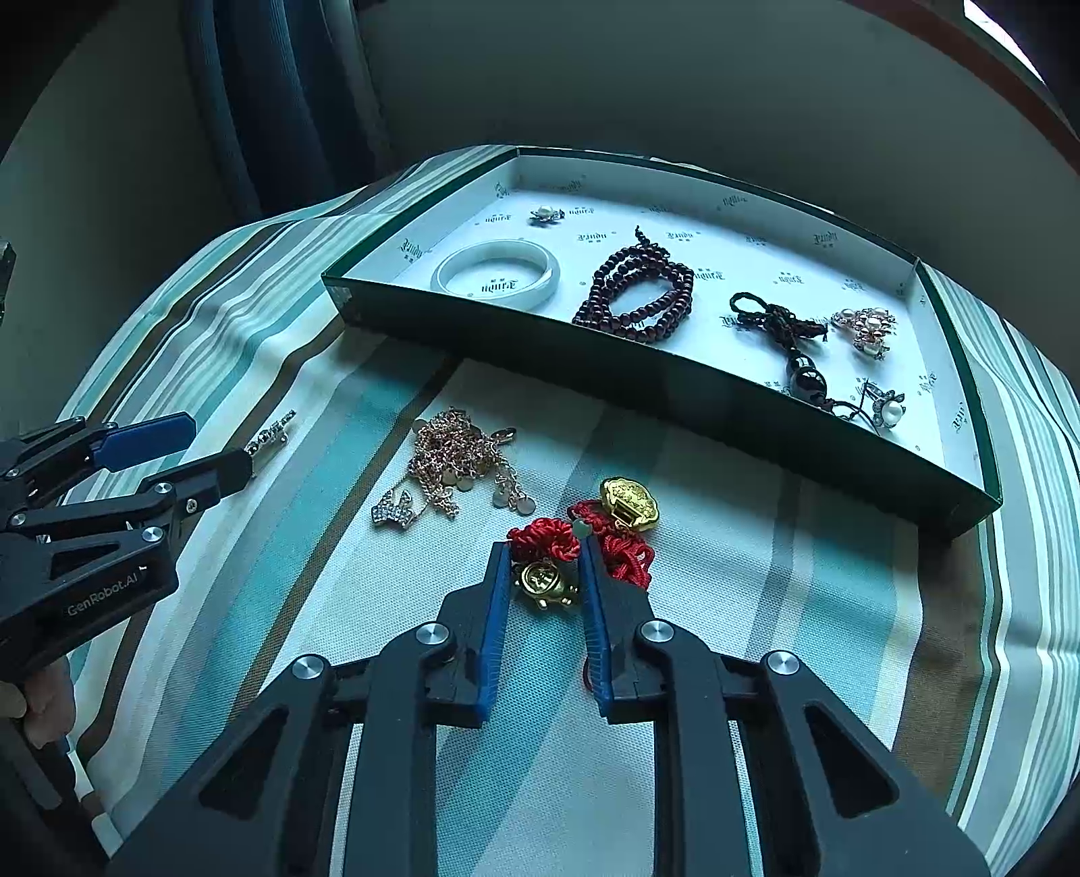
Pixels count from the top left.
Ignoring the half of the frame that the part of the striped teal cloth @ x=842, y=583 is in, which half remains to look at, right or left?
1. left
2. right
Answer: 1.
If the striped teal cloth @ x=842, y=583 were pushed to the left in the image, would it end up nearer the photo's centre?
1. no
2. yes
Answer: 2.
